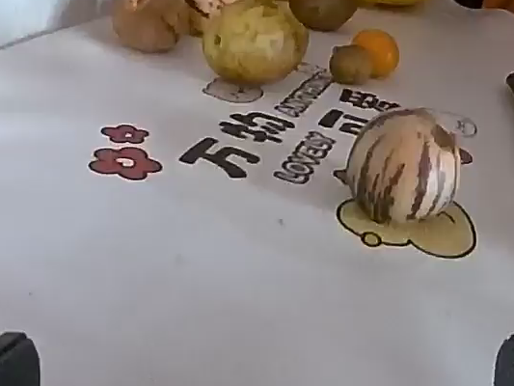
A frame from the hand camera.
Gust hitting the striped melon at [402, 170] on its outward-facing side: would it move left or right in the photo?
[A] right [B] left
B
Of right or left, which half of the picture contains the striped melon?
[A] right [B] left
A
